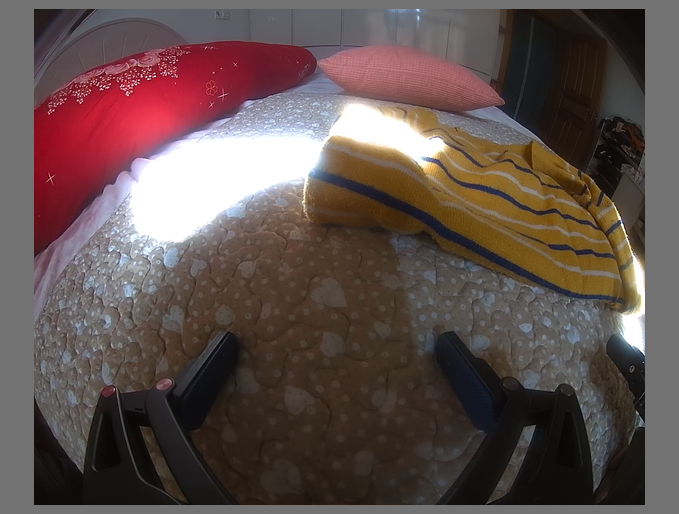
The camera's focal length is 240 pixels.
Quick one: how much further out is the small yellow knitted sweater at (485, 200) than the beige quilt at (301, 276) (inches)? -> 0.9 inches
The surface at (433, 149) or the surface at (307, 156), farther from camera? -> The surface at (307, 156)
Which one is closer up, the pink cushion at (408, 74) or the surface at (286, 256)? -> The surface at (286, 256)
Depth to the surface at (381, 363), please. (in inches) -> 3.9 inches
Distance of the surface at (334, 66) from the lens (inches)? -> 14.6 inches
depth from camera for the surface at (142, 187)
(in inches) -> 7.8 inches
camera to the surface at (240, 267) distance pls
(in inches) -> 5.2 inches
